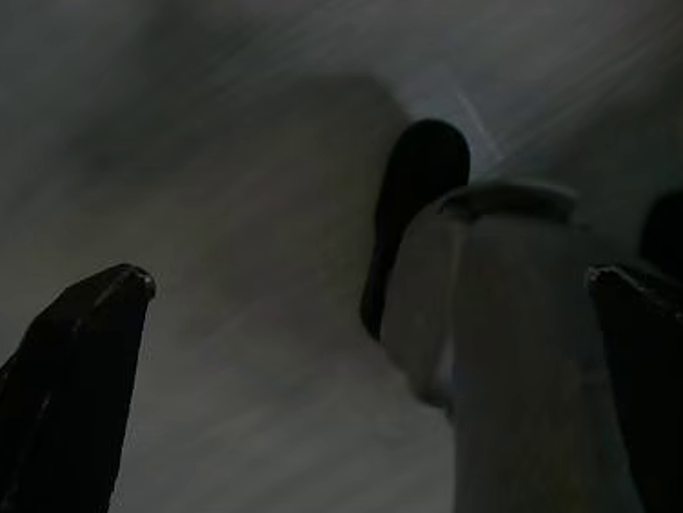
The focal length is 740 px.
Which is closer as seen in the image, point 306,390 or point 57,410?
point 57,410

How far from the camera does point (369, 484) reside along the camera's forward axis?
27.64 inches

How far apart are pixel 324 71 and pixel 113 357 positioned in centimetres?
53.3

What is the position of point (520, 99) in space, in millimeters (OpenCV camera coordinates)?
(147, -129, 608)

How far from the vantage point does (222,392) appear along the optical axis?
2.212 ft

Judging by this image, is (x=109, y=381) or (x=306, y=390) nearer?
(x=109, y=381)

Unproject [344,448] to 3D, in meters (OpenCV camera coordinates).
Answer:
(0.002, 0.174, 0.690)

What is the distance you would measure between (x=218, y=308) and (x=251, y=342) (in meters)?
0.04

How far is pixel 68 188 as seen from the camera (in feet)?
2.06

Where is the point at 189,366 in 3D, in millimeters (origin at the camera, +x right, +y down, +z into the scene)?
(-136, 98, 669)

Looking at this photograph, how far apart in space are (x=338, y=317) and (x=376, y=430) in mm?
113

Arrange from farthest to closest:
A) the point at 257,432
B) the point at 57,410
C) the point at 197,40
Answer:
the point at 257,432 → the point at 197,40 → the point at 57,410

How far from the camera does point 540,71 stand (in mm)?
602

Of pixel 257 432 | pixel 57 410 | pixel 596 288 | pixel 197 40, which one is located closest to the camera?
pixel 57 410

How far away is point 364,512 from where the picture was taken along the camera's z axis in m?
0.71

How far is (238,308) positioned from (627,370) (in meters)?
0.57

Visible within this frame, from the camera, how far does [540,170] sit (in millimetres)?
624

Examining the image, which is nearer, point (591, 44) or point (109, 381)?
point (109, 381)

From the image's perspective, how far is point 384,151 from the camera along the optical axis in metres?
0.62

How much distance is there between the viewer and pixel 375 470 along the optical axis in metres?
0.70

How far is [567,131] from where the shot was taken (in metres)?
0.61

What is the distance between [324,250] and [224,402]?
169 millimetres

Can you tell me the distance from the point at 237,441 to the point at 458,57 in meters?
0.39
